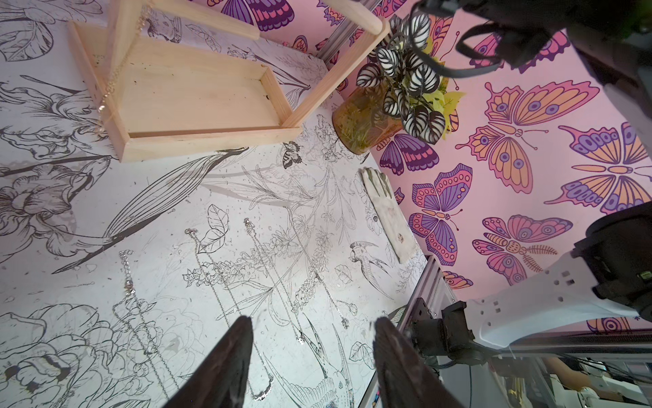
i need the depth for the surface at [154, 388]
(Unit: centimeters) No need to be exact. 21 cm.
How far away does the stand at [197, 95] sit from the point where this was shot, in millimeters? 368 mm.
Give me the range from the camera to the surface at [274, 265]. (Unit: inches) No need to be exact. 14 in.
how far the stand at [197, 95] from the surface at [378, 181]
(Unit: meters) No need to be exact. 0.48 m.
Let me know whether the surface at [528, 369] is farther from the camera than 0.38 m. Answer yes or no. Yes.
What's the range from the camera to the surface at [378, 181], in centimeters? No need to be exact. 66 cm.
